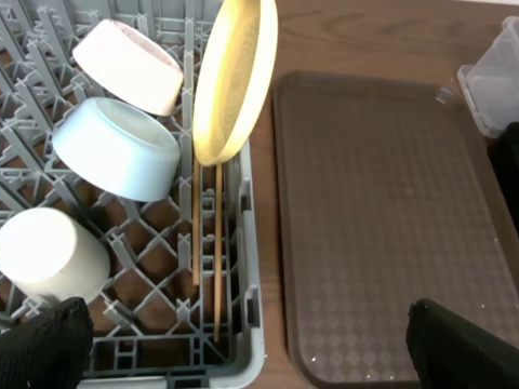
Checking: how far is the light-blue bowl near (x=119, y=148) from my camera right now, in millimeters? Around 291 millimeters.
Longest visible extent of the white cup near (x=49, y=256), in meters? Around 0.102 meters.
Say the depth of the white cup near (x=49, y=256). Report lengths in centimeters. Around 25.6 centimeters.
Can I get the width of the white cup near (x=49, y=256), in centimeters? Around 6.3 centimeters.
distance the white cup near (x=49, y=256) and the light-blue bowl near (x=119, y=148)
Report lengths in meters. Around 0.099 meters.
